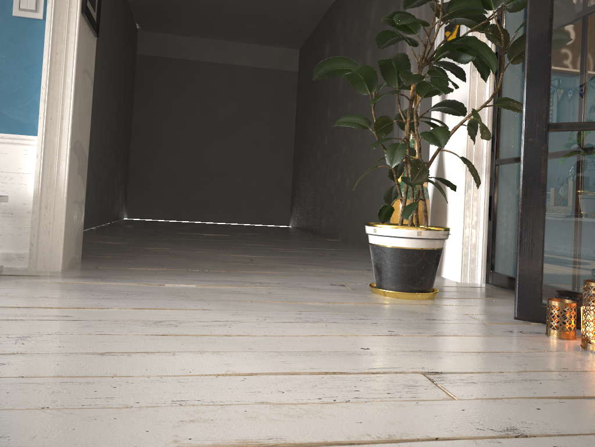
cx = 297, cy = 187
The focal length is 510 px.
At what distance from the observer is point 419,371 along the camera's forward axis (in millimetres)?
1140

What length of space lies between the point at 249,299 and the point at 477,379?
96 centimetres

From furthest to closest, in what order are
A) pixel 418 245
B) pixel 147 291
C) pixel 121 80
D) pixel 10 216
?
pixel 121 80, pixel 10 216, pixel 418 245, pixel 147 291

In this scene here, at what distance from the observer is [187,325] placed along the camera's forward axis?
145 cm

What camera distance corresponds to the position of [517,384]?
109cm

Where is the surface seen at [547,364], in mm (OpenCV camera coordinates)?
(610, 430, 1257)

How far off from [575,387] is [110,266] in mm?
2111

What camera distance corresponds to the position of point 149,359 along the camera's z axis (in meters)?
1.12

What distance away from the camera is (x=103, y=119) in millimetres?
5593

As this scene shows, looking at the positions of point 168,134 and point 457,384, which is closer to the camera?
point 457,384

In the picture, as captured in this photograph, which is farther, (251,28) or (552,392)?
(251,28)

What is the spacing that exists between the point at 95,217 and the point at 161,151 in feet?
9.54

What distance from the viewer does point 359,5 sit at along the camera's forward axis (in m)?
5.52

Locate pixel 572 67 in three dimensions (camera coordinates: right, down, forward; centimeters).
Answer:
(90, -39, 169)

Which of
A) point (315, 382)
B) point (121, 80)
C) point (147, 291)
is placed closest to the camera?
point (315, 382)

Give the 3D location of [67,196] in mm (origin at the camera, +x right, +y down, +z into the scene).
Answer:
(-1038, 37, 2321)

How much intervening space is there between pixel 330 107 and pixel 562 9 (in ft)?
15.7

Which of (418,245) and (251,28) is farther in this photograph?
(251,28)

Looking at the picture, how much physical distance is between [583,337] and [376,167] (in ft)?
3.55

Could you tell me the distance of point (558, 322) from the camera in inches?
65.2

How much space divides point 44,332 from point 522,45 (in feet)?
6.34

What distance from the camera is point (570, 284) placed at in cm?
165

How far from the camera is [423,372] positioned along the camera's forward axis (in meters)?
1.13
